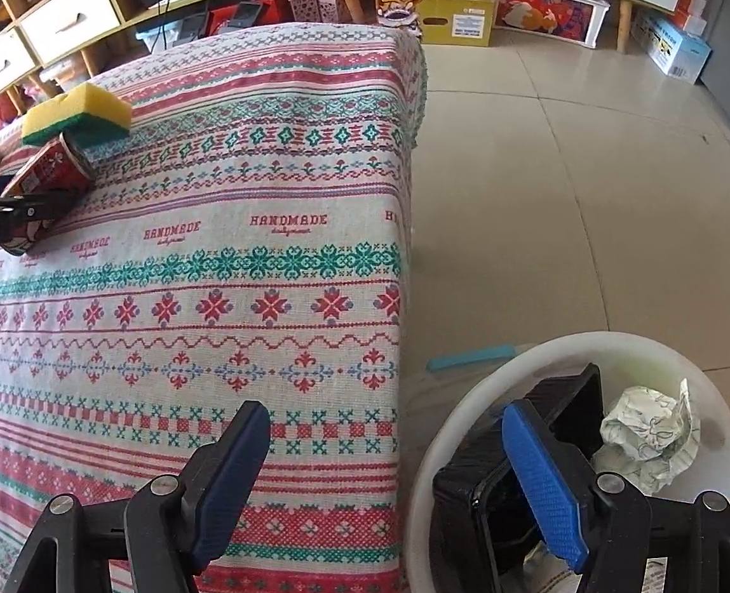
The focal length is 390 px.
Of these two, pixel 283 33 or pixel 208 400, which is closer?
pixel 208 400

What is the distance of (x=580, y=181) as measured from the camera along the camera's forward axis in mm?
586

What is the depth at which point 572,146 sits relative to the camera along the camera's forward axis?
0.625 m

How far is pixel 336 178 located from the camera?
0.699ft

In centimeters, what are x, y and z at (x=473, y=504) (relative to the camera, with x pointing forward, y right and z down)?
(11.8, 3.7, 7.2)

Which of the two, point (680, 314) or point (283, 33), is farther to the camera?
point (680, 314)

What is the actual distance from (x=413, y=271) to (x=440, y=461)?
1.325 ft

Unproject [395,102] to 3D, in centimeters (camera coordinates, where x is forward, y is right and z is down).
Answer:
(24.9, 2.0, -13.6)

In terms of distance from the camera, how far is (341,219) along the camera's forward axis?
0.655ft

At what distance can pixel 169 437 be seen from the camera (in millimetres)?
152

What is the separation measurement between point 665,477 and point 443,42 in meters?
0.961

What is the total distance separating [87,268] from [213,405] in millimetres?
133

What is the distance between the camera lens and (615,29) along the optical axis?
76.4 cm

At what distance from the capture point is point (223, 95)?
9.85 inches

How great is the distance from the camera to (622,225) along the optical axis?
1.781 feet

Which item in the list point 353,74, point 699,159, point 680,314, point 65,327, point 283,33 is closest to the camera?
point 65,327

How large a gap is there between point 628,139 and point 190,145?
31.54 inches

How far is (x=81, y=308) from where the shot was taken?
0.187 meters

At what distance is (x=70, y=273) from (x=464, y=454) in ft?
0.824

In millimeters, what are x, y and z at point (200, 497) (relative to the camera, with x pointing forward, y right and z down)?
(69, -35, 42)

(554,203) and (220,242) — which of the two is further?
(554,203)

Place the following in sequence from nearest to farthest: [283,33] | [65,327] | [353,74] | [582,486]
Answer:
[582,486] → [65,327] → [353,74] → [283,33]

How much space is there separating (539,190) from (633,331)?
0.898 ft
